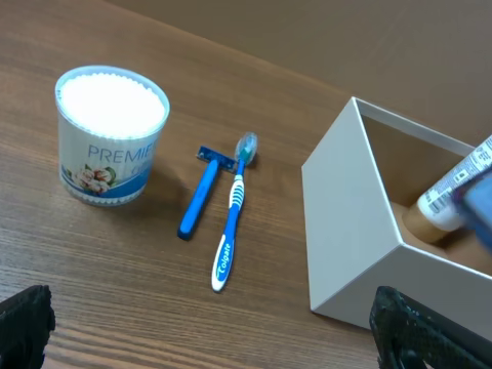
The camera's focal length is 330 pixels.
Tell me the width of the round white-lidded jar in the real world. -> roughly 69 millimetres
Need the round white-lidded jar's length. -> roughly 109 millimetres
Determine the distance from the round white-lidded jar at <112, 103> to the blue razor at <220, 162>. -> roughly 140 millimetres
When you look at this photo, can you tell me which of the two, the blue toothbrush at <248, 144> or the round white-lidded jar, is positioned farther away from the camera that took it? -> the blue toothbrush
